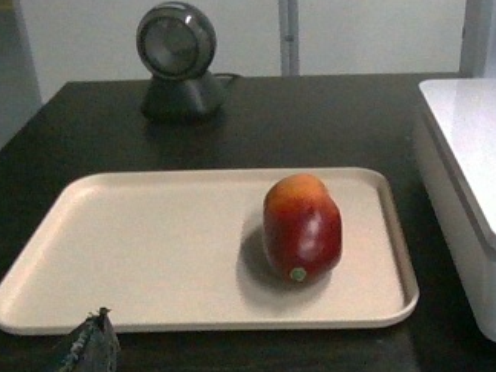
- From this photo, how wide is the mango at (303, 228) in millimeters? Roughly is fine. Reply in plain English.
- My estimate is 57 mm.
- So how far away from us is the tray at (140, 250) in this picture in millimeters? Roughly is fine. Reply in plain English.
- It's roughly 498 mm from the lens.
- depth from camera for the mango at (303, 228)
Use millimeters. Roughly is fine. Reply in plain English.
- 431 mm, roughly.
